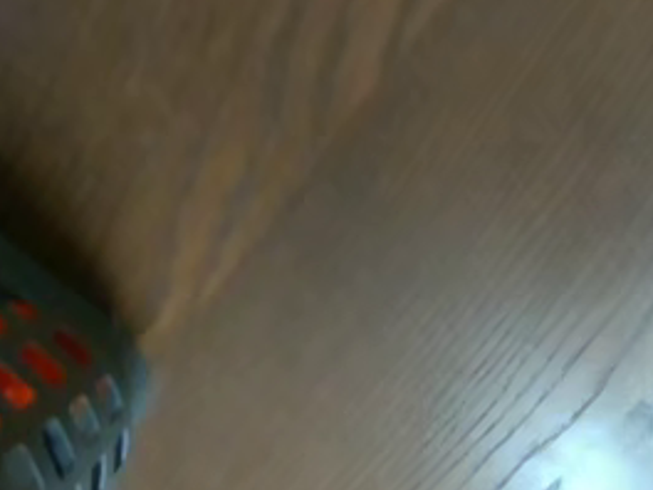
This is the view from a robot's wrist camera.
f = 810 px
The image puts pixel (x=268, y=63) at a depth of 0.355 m.
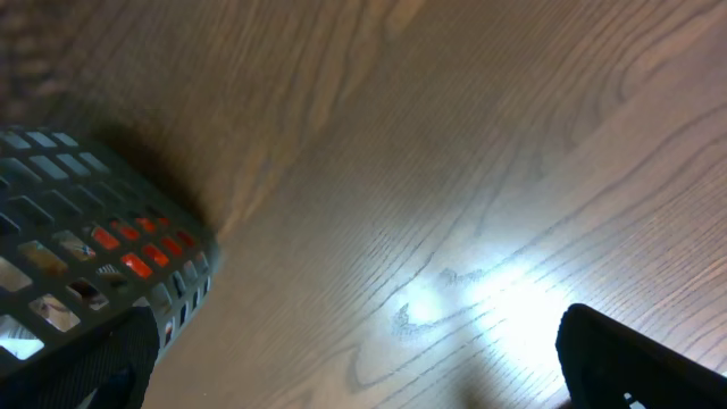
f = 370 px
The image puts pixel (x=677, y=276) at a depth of 0.338 m.
